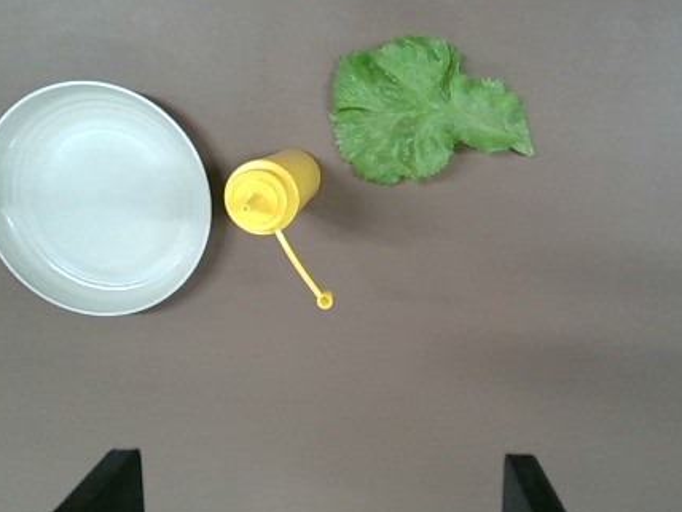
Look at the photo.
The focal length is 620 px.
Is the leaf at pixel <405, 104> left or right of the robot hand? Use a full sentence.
With respect to the fingers, the leaf at pixel <405, 104> is located on the right.
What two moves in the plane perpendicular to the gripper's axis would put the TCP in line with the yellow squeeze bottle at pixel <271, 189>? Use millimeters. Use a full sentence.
The in-plane displacement from the gripper axis to the yellow squeeze bottle at pixel <271, 189> amounts to 46 mm to the left and 68 mm up.
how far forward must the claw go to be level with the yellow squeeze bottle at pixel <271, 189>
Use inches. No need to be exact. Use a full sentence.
Along the gripper's pointing direction, the yellow squeeze bottle at pixel <271, 189> lies ahead of the fingertips by 9 in.
